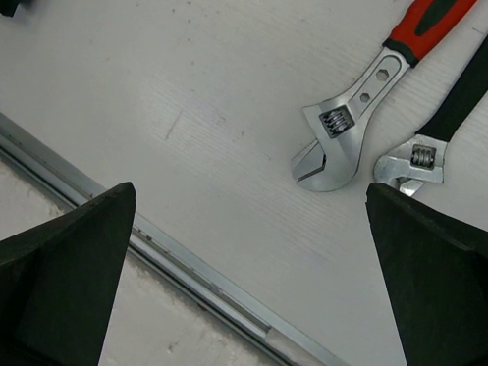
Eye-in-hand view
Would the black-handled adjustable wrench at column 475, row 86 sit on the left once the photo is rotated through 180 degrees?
yes
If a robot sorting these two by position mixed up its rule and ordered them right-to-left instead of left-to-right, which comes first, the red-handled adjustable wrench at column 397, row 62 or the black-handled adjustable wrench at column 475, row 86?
the black-handled adjustable wrench
